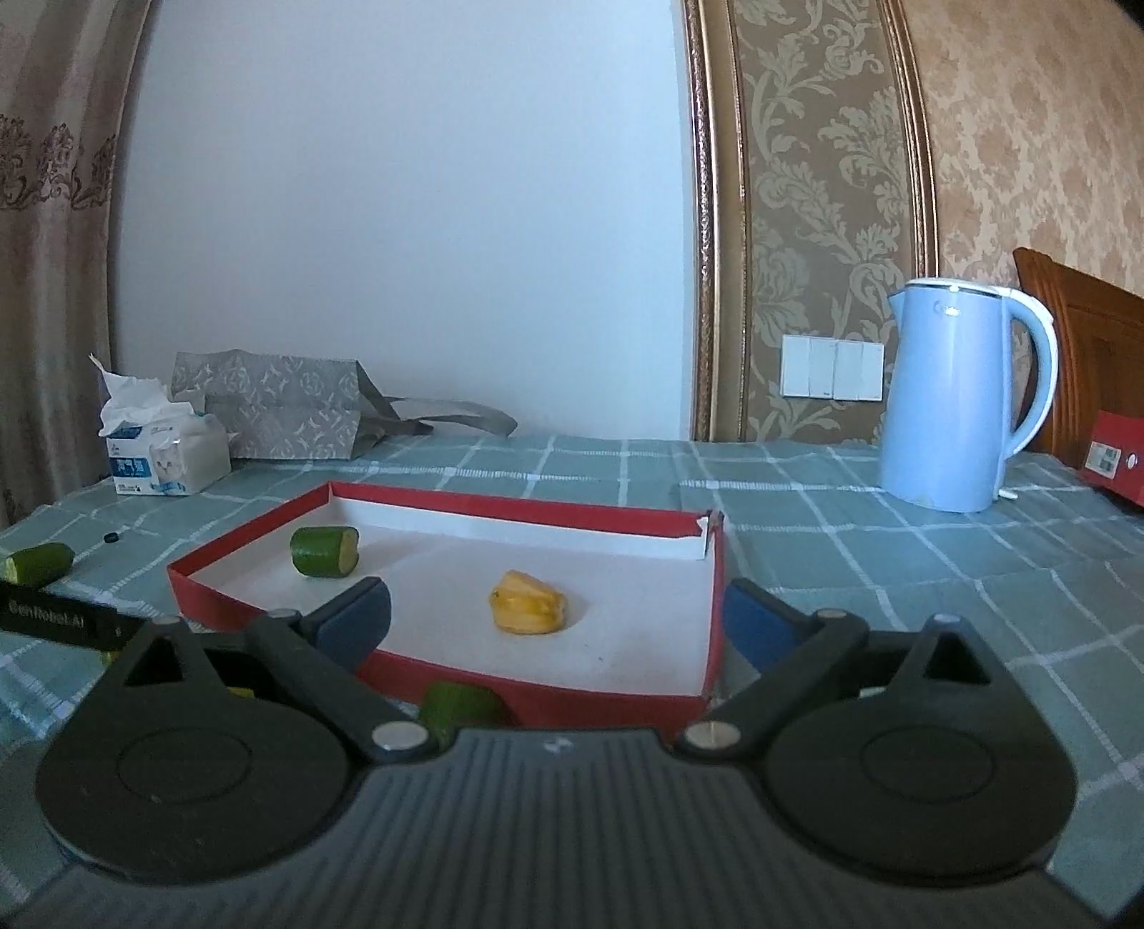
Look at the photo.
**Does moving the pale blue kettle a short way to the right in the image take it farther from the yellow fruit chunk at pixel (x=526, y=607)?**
yes

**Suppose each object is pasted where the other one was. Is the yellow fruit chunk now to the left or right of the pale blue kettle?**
right

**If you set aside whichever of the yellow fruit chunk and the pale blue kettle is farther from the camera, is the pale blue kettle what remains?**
no

